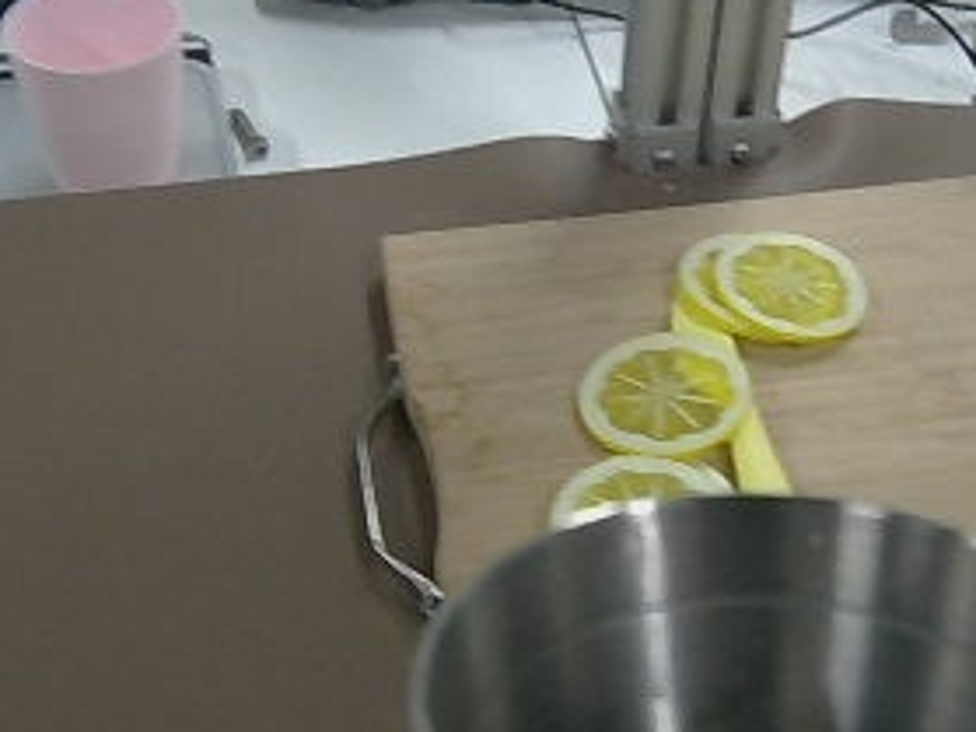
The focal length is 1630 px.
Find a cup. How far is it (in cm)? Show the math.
Pixel: (96, 43)
Opposite edges: (19, 85), (180, 85)
Size in pixels = 180 - 19 = 161 px
Real size ≈ 6.7 cm
Distance = focal length × real size / size in pixels = 1630 × 6.7 / 161 = 67.8 cm
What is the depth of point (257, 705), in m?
0.480
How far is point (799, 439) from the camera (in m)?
0.546
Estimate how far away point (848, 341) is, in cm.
58.3
